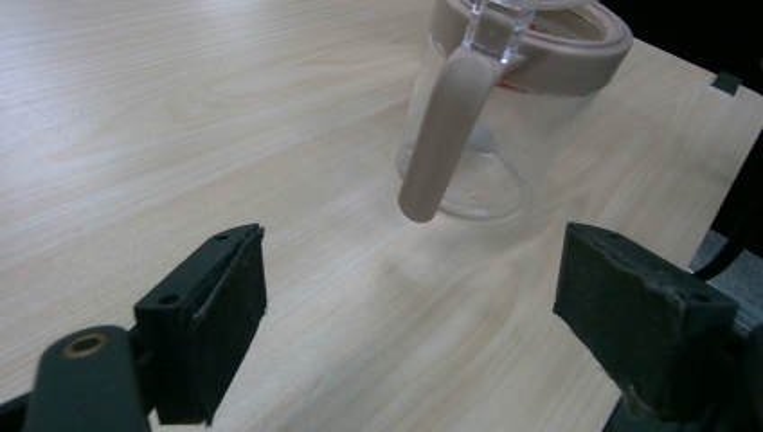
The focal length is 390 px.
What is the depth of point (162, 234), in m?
0.167
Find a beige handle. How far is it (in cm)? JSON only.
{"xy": [470, 74], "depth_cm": 12.5}
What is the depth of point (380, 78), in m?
0.281
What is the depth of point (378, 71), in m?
0.288
